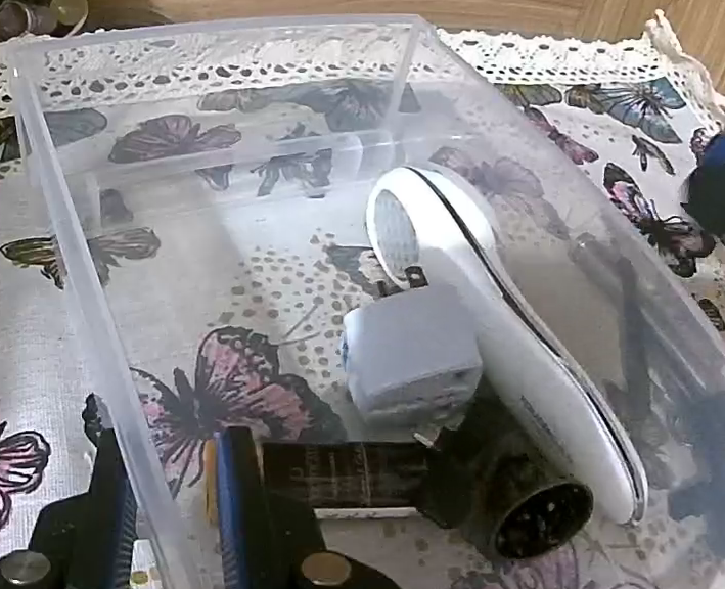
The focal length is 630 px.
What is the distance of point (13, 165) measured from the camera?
226 mm

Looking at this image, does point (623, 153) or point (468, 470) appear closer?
point (468, 470)

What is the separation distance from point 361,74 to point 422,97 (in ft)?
0.088

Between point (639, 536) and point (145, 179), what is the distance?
0.233m

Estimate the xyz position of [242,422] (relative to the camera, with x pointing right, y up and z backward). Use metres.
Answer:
(-0.036, -0.039, -0.187)

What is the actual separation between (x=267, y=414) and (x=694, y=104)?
0.399 meters

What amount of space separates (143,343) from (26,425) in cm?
4.8

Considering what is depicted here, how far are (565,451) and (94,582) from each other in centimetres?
15.4

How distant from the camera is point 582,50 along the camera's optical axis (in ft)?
1.352

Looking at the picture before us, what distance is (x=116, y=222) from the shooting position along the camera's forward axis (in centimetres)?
22.7

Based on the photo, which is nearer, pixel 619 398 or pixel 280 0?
pixel 619 398

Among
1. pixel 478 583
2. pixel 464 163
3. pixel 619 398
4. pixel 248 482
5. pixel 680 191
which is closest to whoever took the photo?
pixel 248 482

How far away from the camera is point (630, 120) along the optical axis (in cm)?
40.3

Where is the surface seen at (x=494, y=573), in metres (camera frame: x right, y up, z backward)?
(0.045, -0.083, -0.177)

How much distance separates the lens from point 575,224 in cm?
20.0

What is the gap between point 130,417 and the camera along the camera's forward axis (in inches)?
4.04

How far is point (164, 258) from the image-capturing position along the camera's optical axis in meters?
0.221

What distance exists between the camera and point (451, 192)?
221 millimetres

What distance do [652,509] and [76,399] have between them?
0.204m

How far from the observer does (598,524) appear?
0.197 metres

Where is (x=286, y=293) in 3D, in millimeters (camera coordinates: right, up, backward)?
(-27, 0, -224)

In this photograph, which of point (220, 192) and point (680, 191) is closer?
point (220, 192)

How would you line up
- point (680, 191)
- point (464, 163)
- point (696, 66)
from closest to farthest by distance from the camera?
point (464, 163)
point (680, 191)
point (696, 66)
